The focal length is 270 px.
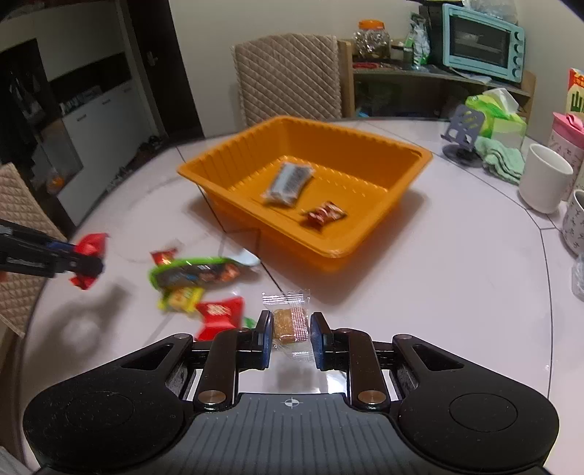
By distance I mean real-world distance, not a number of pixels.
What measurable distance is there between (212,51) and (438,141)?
1179 millimetres

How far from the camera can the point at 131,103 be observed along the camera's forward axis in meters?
2.22

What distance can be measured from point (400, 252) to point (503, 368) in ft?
0.55

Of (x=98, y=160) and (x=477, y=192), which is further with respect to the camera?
(x=98, y=160)

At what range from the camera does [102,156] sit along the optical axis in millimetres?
1918

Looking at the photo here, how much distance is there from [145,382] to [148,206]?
0.43m

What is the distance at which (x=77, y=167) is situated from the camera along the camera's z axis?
1633 mm

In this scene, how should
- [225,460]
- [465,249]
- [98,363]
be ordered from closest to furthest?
[225,460], [98,363], [465,249]

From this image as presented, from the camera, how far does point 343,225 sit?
0.32m

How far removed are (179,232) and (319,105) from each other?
0.94 meters

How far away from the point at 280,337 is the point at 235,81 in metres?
1.41

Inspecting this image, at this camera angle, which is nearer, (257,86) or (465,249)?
(465,249)

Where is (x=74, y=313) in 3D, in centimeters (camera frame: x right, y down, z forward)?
(-29.6, 8.3, 27.7)

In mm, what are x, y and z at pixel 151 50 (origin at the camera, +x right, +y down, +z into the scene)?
(-1534, -2205, 2074)

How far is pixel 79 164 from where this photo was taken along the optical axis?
1.65 metres

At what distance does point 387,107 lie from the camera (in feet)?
3.89

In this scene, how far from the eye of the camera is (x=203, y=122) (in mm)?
1336

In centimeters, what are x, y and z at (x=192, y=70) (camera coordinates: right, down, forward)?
(-50.7, -93.0, 109.7)

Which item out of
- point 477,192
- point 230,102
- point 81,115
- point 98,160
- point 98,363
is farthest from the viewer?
point 98,160

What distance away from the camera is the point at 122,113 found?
210.7 cm

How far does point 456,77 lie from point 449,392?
3.825ft

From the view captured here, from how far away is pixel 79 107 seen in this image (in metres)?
1.53

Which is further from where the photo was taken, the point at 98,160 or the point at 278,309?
the point at 98,160
